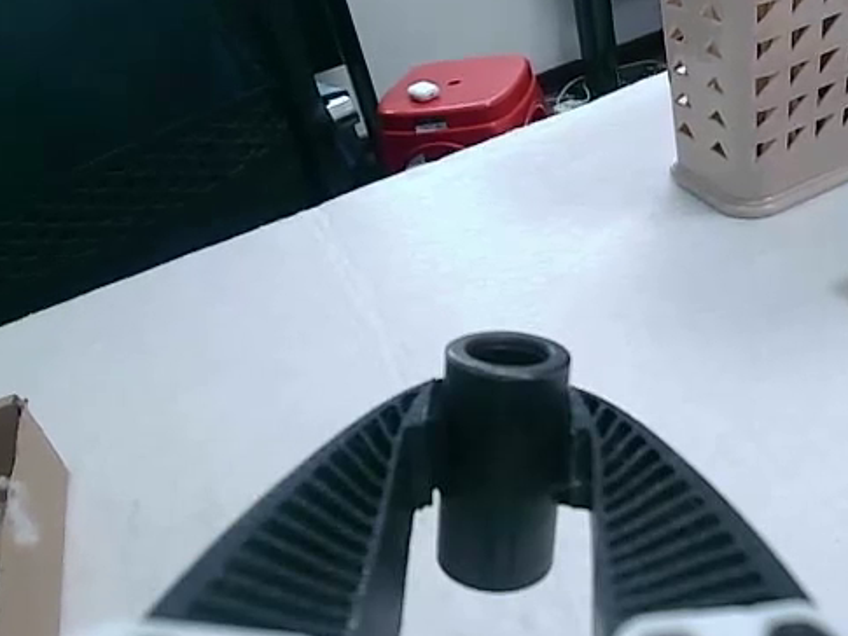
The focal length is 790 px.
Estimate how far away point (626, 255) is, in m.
0.333
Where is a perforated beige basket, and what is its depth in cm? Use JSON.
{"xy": [812, 30], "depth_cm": 29.2}
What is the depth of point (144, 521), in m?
0.271
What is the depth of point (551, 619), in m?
0.210
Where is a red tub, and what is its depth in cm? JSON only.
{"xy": [453, 96], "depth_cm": 119.1}
